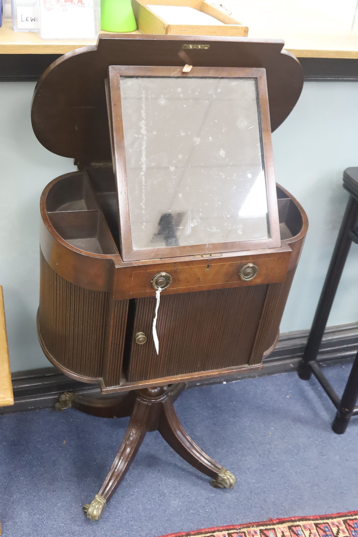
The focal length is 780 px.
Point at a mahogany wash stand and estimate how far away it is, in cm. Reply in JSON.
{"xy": [185, 271], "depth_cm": 165.5}
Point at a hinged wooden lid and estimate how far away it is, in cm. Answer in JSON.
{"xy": [89, 66], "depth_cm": 159.1}
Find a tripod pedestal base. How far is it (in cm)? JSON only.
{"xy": [139, 424], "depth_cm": 210.4}
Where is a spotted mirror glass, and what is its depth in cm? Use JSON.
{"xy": [194, 160], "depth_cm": 168.9}
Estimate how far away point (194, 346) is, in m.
1.829
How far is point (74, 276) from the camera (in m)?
1.672
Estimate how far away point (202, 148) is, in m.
1.693
